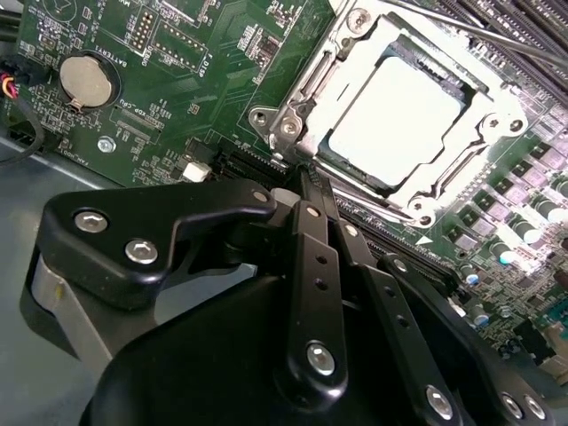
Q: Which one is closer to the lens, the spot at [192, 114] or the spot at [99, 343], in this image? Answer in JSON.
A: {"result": "spot at [99, 343]"}
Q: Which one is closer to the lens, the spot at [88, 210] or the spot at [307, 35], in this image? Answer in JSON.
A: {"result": "spot at [88, 210]"}
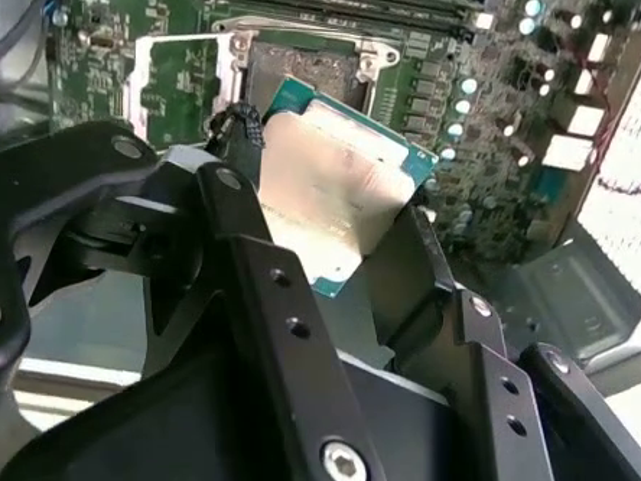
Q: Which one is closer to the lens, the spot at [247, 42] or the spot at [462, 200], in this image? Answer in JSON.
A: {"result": "spot at [247, 42]"}
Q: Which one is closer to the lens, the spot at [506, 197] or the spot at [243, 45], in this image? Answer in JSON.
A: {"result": "spot at [243, 45]"}
